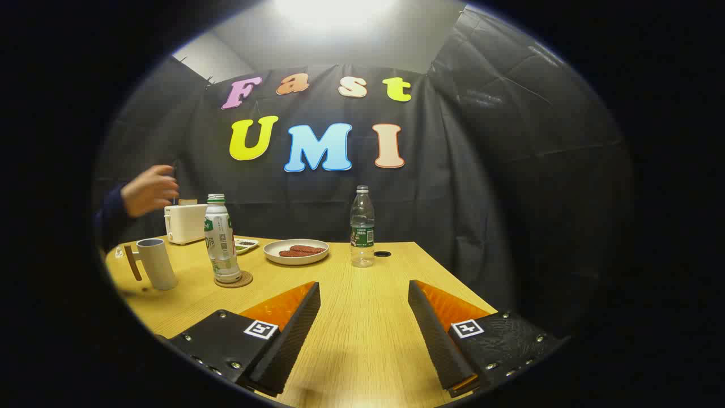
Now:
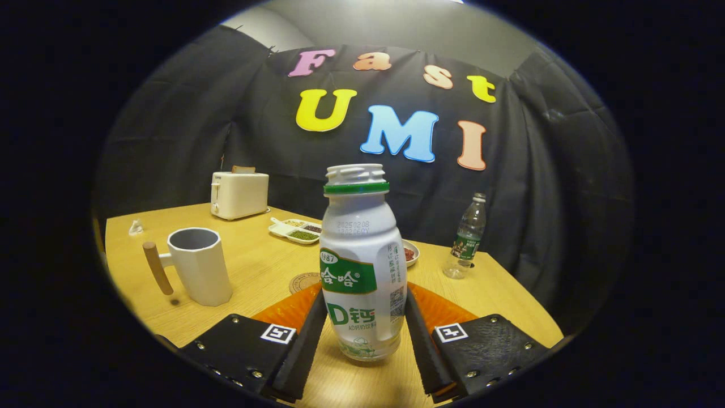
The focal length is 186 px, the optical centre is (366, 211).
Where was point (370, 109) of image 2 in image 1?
[290, 130]
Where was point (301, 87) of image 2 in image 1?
[232, 119]
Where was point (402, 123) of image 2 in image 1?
[318, 139]
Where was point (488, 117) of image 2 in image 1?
[404, 115]
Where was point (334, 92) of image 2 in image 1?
[259, 120]
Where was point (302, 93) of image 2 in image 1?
[233, 125]
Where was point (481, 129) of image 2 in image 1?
[396, 128]
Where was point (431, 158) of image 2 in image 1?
[348, 166]
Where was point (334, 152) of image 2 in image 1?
[263, 176]
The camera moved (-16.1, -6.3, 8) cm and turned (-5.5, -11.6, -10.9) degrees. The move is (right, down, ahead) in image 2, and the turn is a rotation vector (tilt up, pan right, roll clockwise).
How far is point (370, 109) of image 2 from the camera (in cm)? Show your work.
Same point in image 1: (290, 130)
Lens distortion: too large to triangulate
Depth by eye ≈ 84.0 cm
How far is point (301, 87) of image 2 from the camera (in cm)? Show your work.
Same point in image 1: (232, 119)
Lens distortion: too large to triangulate
Depth by eye ≈ 89.7 cm
